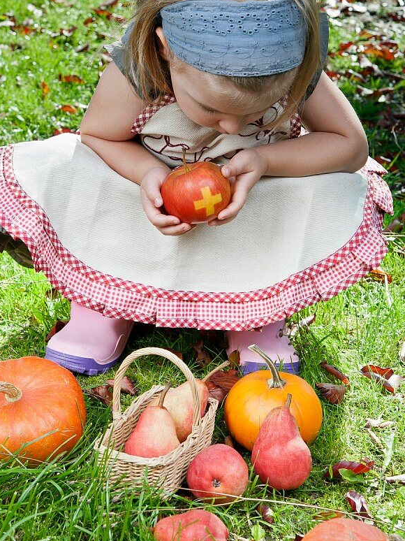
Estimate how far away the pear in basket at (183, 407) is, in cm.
210.0
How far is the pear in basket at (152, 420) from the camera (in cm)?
199.2
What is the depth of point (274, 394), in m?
2.15
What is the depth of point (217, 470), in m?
1.96
